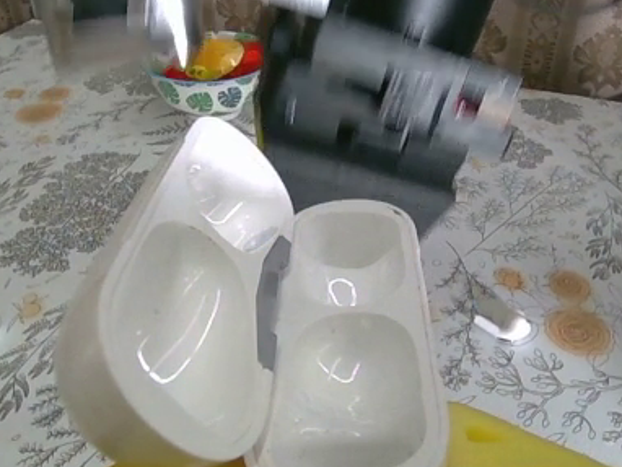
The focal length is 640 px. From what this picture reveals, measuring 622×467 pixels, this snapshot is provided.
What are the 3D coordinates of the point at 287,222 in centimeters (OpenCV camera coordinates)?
(-0.4, -0.2, 9.7)

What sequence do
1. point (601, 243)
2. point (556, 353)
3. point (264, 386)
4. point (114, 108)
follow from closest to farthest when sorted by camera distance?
1. point (264, 386)
2. point (556, 353)
3. point (601, 243)
4. point (114, 108)

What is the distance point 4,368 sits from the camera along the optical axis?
355 mm

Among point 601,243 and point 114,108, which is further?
point 114,108

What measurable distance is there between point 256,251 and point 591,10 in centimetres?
66.2

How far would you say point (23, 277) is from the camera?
41.4cm

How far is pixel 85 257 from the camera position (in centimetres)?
43.0

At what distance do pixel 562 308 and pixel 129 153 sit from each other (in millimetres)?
361

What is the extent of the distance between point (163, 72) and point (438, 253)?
0.971 feet

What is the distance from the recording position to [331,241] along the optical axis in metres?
0.097

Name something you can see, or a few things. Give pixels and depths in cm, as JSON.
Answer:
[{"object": "lid", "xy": [173, 306], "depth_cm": 6.9}, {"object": "charging case", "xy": [342, 404], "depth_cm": 6.9}]

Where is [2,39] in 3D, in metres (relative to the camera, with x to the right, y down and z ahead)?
(-0.355, -0.224, 0.739)

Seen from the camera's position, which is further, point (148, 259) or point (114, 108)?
point (114, 108)

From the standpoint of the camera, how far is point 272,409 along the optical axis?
2.66 inches

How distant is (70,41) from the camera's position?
0.163 metres

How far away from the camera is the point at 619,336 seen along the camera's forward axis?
0.369 meters

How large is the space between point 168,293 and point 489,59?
27.30 inches

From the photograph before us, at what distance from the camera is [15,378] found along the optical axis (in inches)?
13.79
